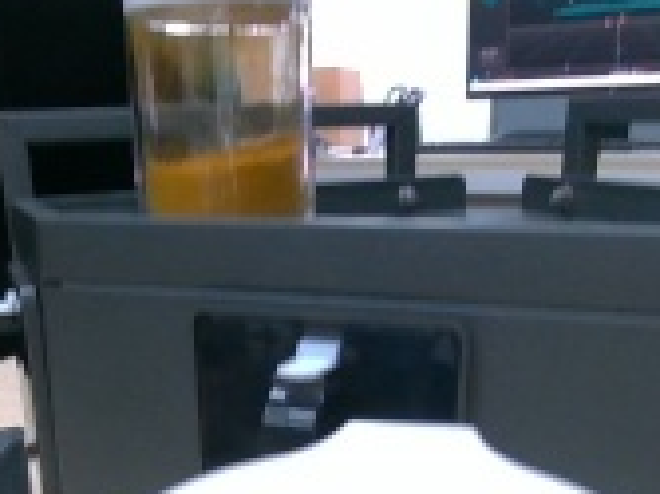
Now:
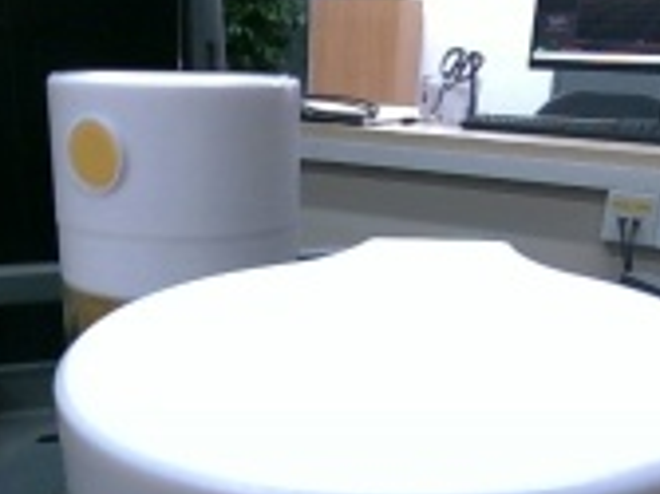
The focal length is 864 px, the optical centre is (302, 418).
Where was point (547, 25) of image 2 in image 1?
[480, 59]
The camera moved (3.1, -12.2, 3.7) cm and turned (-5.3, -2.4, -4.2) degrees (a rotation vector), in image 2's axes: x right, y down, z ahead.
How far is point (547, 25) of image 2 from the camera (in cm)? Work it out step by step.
In image 1: (480, 59)
Lens distortion: small
With the camera's turn undone = (480, 59) rotated by (5.3, 2.4, 4.2) degrees = (557, -27)
Shift in y = -27 − 25 = -52 px
Pixels from centre = -27 − 418 = -445 px
Depth = (focal length × move down − pixels from centre × move ahead) / shift = (864 × (-12.2) − (-445) × 3.7) / (-52) = (-10540.8 − (-1646.5)) / (-52) = -8894.3 / (-52) = 171.0 cm
